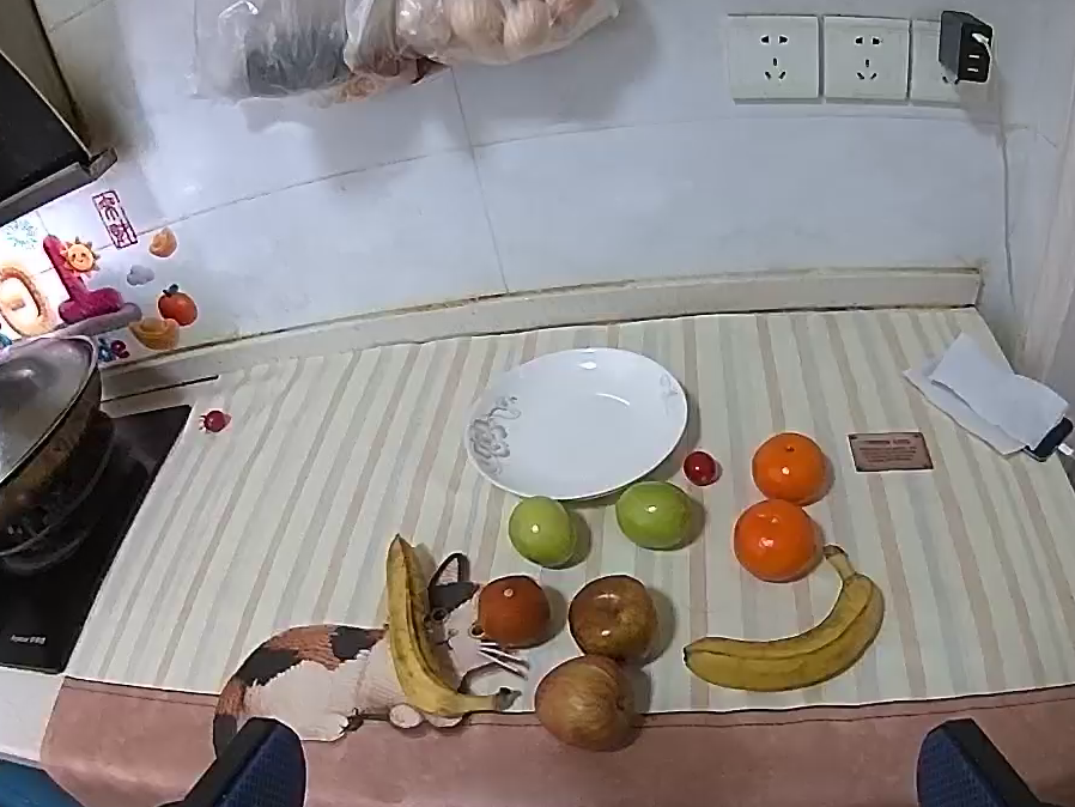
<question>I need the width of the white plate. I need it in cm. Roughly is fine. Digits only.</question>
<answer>21</answer>
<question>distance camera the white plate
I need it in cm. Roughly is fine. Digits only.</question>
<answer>73</answer>
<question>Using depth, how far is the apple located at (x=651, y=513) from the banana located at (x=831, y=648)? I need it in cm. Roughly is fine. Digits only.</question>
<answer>18</answer>
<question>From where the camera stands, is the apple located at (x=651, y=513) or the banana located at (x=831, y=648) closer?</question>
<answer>banana</answer>
